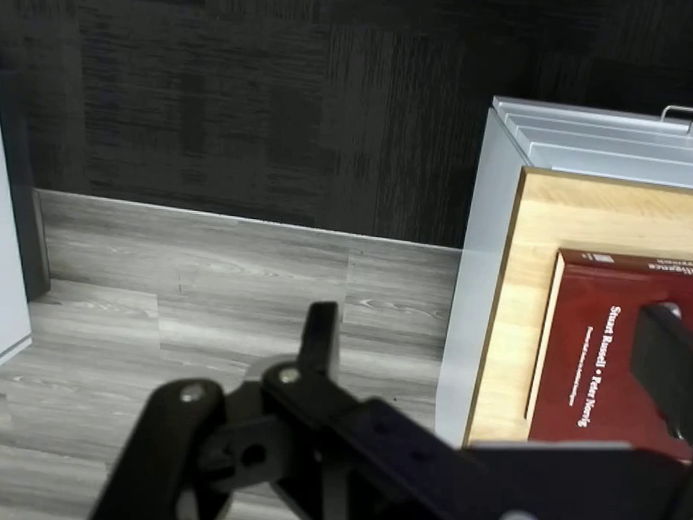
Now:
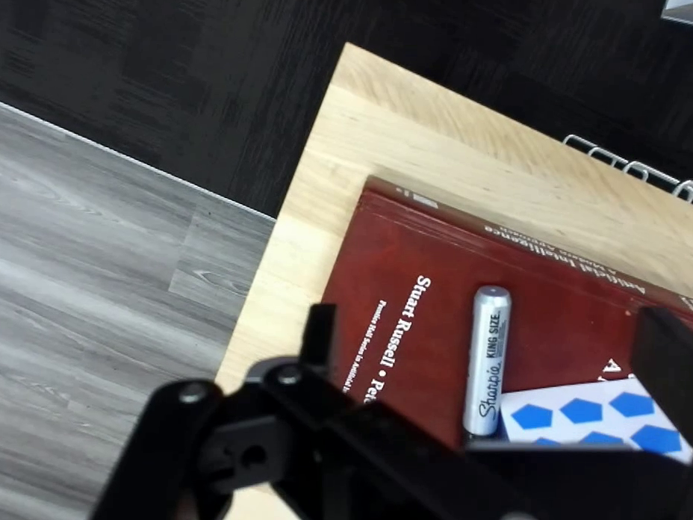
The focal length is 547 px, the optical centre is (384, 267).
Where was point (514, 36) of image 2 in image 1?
[590, 29]
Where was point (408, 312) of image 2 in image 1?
[609, 330]
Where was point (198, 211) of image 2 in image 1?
[351, 252]
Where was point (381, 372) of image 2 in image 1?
[598, 371]
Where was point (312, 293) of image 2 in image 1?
[533, 328]
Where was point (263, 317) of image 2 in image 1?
[503, 350]
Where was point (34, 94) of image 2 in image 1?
[209, 196]
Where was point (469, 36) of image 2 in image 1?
[548, 42]
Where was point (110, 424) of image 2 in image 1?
hidden
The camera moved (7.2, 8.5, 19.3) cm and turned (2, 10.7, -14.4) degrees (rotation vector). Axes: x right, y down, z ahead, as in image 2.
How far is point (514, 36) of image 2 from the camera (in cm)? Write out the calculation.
Same point in image 1: (590, 29)
Lens distortion: small
With the camera's turn undone = (590, 29) rotated by (-2, -10.7, 14.4) degrees = (525, 106)
Shift in y = 106 - 36 = 70 px
Pixels from centre = 106 - 267 = -161 px
Depth = (focal length · move down - pixels from centre · move ahead) / shift = (547 · 8.5 - (-161) · 19.3) / 70 = (4649.5 - (-3107.3)) / 70 = 7756.8 / 70 = 110.8 cm
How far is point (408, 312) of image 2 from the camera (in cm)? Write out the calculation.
Same point in image 1: (609, 330)
Lens distortion: small
With the camera's turn undone = (609, 330) rotated by (-2, -10.7, 14.4) degrees = (475, 385)
Shift in y = 385 - 312 = 73 px
Pixels from centre = 385 - 267 = 118 px
Depth = (focal length · move down - pixels from centre · move ahead) / shift = (547 · 8.5 - 118 · 19.3) / 73 = (4649.5 - 2277.4) / 73 = 2372.1 / 73 = 32.5 cm
